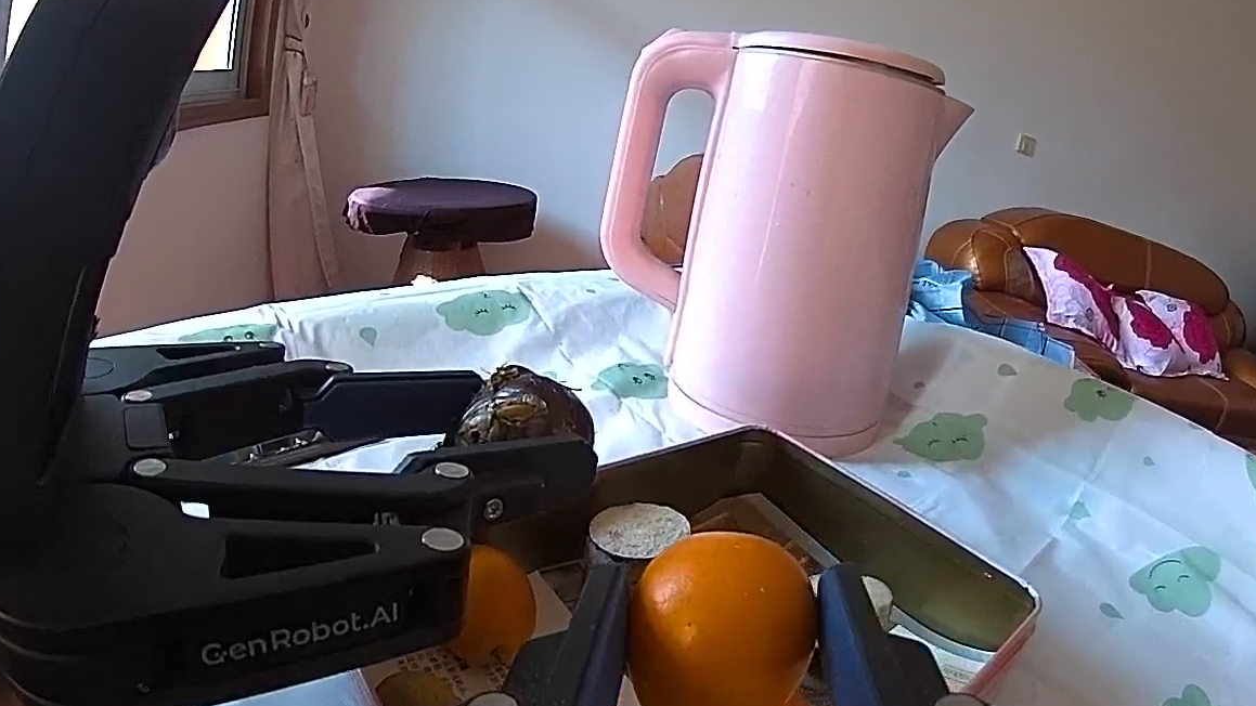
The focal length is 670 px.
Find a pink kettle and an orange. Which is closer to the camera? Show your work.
Pink kettle: at (786, 298), depth ≈ 34.9 cm
Orange: at (720, 625), depth ≈ 10.7 cm
Depths: 10.7 < 34.9
Answer: orange
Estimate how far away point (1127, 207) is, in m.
2.748
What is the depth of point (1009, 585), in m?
0.219
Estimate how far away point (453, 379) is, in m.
0.181
